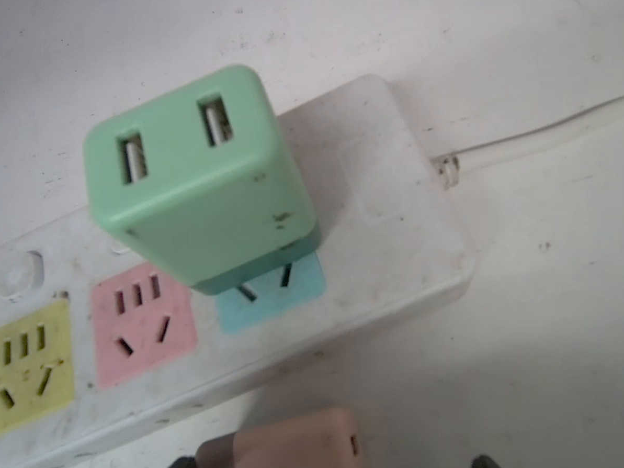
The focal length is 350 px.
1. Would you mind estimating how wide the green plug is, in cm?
Approx. 4 cm
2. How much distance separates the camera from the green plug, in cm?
Approx. 7 cm
